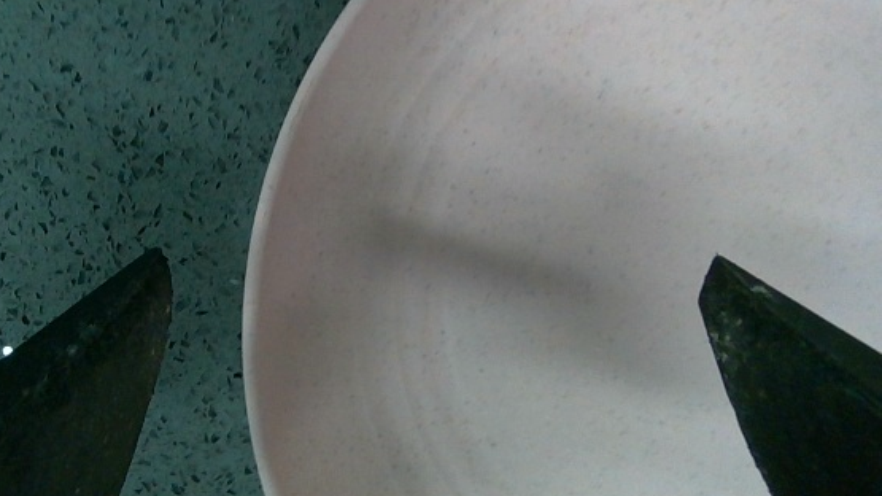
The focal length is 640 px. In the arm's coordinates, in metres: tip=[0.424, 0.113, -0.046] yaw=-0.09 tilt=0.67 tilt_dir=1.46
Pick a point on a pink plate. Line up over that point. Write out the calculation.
Pink plate: pixel (580, 135)
Where the gripper would land: (412, 269)
Gap right in the picture ≈ 0.038 m
Gap up in the picture ≈ 0.032 m
Picture right, in the arm's axes = (cos(yaw), sin(yaw)) = (cos(-0.09), sin(-0.09)) = (0.996, -0.090)
Picture up, in the arm's axes = (-sin(yaw), cos(yaw)) = (0.090, 0.996)
Move = gap right · picture right + gap up · picture up = 0.038 · (0.996, -0.090) + 0.032 · (0.090, 0.996) = (0.041, 0.028) m
New position = tip + move = (0.424, 0.113) + (0.041, 0.028) = (0.465, 0.141) m
Distance to move = √(0.041² + 0.028²) = 0.050 m
Lined up before the move (within 0.02 m)? 0.050 ≥ 0.02, so no
